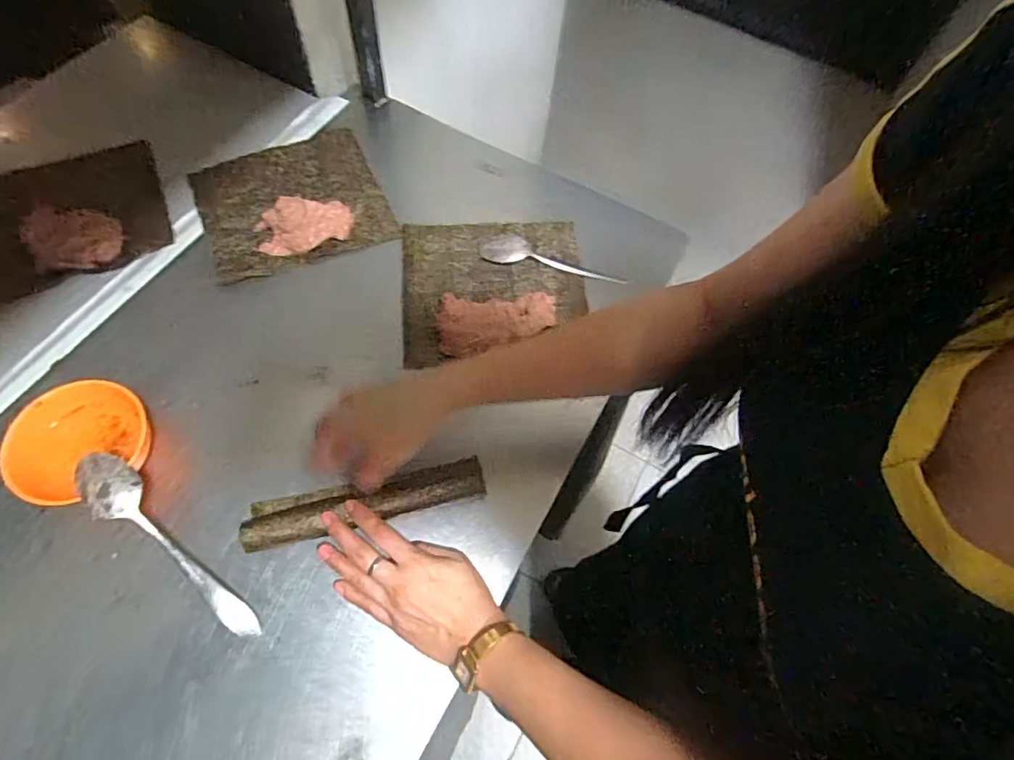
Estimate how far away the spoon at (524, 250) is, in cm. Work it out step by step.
Opposite edges: (480, 257), (625, 281)
Actual size across the line of sight ≈ 16.7 cm
Size in the image = sqrt((625 - 480)^2 + (281 - 257)^2) = 147 px
Focal length ≈ 530 px
Distance from the camera = focal length * actual size / size in the image = 530 * 16.7 / 147 = 60.2 cm
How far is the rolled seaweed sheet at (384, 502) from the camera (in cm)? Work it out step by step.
Opposite edges: (239, 531), (484, 477)
Actual size across the line of sight ≈ 21.9 cm
Size in the image = sqrt((484 - 239)^2 + (531 - 477)^2) = 251 px
Distance from the camera = focal length * actual size / size in the image = 530 * 21.9 / 251 = 46.2 cm
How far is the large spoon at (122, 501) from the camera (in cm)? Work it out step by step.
Opposite edges: (81, 458), (258, 635)
Actual size across the line of sight ≈ 20.0 cm
Size in the image = sqrt((258 - 81)^2 + (635 - 458)^2) = 250 px
Distance from the camera = focal length * actual size / size in the image = 530 * 20.0 / 250 = 42.4 cm
